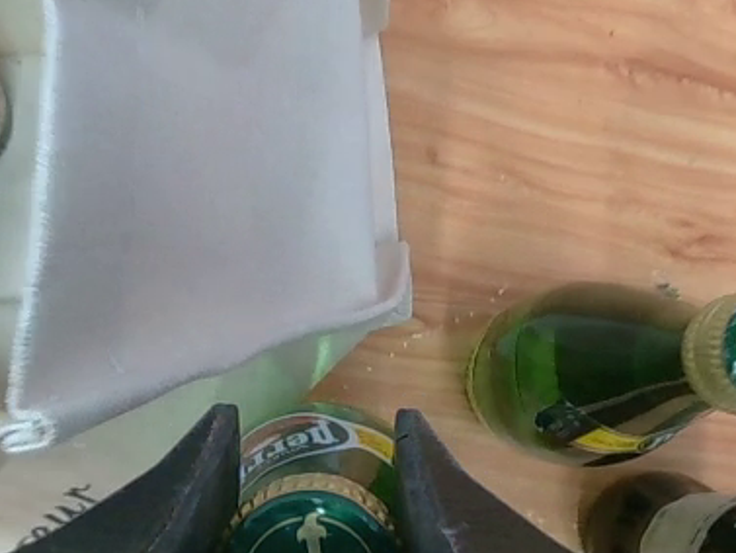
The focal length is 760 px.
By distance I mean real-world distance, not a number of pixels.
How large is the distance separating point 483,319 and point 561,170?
0.266ft

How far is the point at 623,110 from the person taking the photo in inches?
14.69

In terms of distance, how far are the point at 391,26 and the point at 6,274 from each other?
21.1 centimetres

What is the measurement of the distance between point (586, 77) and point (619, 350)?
20.3cm

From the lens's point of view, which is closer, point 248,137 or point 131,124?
point 131,124

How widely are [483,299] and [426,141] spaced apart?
7.9 cm

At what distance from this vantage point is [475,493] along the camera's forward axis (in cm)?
9.8

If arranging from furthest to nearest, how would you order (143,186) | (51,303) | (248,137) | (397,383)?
(397,383) > (248,137) > (143,186) > (51,303)

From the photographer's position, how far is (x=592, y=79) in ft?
1.229

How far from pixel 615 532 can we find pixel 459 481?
9.40 inches

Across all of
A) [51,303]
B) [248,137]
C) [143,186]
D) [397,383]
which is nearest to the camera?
[51,303]

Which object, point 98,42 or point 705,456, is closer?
point 98,42

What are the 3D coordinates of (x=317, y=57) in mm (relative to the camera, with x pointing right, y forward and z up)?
(-15, 221, 62)

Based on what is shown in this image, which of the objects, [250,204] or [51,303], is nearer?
[51,303]

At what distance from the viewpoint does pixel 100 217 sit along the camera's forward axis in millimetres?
143

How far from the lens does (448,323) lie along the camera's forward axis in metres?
0.348

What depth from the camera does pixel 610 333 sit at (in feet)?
0.722

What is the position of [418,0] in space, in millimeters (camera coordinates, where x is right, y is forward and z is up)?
(24, 374, 132)

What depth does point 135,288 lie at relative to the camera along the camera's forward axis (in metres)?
0.155

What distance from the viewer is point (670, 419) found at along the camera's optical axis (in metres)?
0.208

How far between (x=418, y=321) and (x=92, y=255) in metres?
0.220

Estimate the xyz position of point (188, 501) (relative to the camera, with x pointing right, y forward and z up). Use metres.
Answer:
(-0.023, 0.097, -0.029)

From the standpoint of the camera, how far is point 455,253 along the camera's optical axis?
0.354 meters
